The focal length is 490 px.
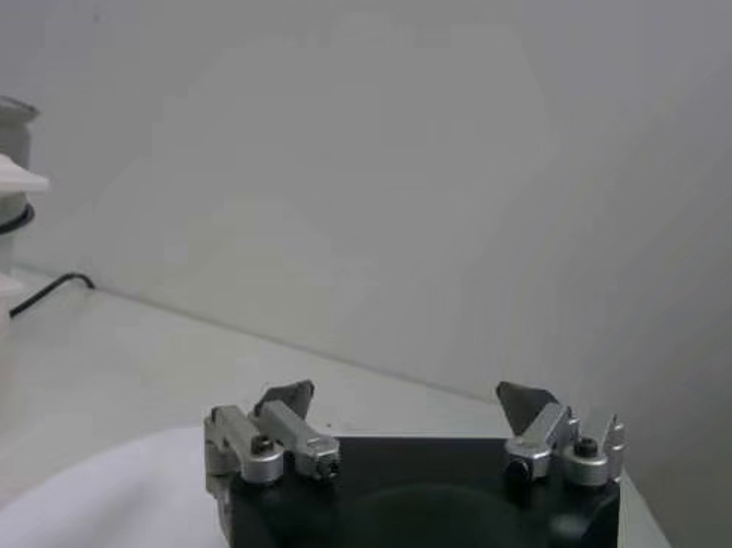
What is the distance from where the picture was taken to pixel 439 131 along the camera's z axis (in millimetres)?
519

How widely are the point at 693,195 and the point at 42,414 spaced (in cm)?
62.5

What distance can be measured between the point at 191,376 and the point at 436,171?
1.079 ft

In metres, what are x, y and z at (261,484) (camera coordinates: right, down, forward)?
(-0.030, 0.060, 0.140)

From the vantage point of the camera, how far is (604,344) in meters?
0.533

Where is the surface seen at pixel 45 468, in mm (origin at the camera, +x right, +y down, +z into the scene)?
(-213, 130, 330)

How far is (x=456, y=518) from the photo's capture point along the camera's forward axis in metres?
0.126

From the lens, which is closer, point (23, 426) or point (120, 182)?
point (23, 426)

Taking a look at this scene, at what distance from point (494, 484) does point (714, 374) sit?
0.514 meters

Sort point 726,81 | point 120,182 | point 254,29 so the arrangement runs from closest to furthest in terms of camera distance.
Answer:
point 726,81 < point 254,29 < point 120,182

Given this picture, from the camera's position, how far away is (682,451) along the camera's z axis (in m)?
0.543

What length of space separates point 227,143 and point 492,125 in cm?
30.1

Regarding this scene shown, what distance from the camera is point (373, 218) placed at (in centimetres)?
55.2

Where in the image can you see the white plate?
(96, 492)

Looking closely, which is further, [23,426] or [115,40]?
[115,40]

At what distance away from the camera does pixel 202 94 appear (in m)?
0.570

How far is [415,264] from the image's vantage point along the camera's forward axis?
553 mm

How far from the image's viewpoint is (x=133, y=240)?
0.611 metres
